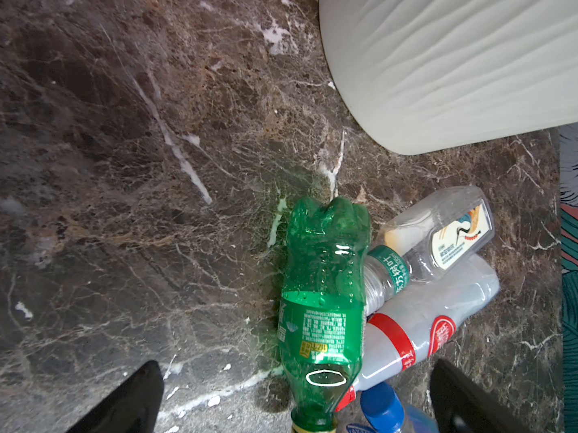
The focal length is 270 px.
Would you say the blue label at (359, 431) is less than 9.4 centimetres from the gripper's fingertips? Nope.
How far is it, along the gripper's heading, from the fingertips to the green bottle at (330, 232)? A rough figure will do. 10 centimetres.
Does the green bottle lie left or right of the jaws? Right.
